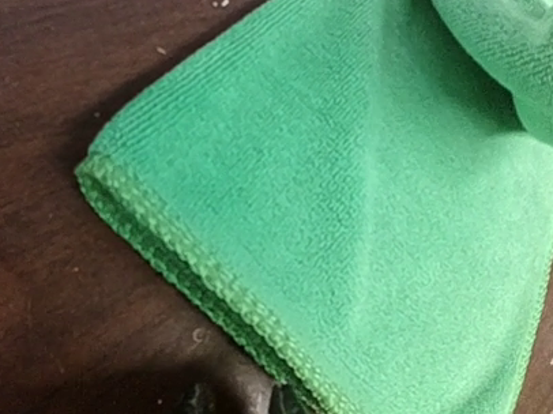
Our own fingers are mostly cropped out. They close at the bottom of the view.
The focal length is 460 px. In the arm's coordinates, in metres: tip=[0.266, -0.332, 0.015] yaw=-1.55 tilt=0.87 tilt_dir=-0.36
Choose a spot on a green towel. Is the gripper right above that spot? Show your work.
Green towel: pixel (334, 176)
Going straight down, the gripper lands at: (224, 402)
Offset right in the image ≈ 0.027 m
Offset up in the image ≈ 0.058 m
Image right, in the arm's axes = (cos(yaw), sin(yaw)) = (cos(-1.55), sin(-1.55)) = (0.021, -1.000)
Image up, in the arm's axes = (-sin(yaw), cos(yaw)) = (1.000, 0.021)
Move = offset right × image right + offset up × image up = 0.027 × (0.021, -1.000) + 0.058 × (1.000, 0.021) = (0.059, -0.026) m
Goal = tip + move = (0.266, -0.332) + (0.059, -0.026) = (0.325, -0.358) m
Length of the move = √(0.059² + (-0.026)²) = 0.064 m
Lined up (within 0.02 m)? 0.064 ≥ 0.02, so no
